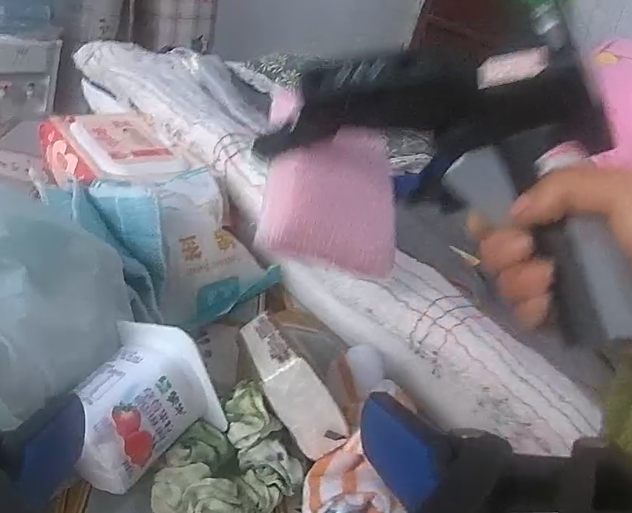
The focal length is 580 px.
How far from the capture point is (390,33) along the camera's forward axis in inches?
117.94

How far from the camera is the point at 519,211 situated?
0.834 ft

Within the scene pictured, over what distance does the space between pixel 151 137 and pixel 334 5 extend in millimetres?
2382

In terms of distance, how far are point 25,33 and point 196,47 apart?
0.618m

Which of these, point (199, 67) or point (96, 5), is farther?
point (96, 5)

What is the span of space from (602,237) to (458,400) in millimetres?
165

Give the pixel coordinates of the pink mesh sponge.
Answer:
(331,210)

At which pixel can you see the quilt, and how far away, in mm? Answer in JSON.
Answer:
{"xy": [437, 326], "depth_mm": 374}

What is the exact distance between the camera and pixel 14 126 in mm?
585

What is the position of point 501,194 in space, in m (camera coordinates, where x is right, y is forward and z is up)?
(0.087, 0.263, 0.029)

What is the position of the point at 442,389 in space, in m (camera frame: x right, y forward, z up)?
(0.082, 0.365, -0.083)

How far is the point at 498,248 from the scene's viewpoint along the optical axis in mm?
267

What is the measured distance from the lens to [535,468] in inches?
3.51

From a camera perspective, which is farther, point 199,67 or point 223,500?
point 199,67

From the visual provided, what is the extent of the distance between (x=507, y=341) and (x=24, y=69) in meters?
1.641

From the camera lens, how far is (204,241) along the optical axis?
0.390 metres

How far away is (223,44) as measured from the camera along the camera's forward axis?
229.1cm

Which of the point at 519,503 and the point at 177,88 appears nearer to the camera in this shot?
the point at 519,503

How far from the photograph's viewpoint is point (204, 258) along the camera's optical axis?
0.386 m
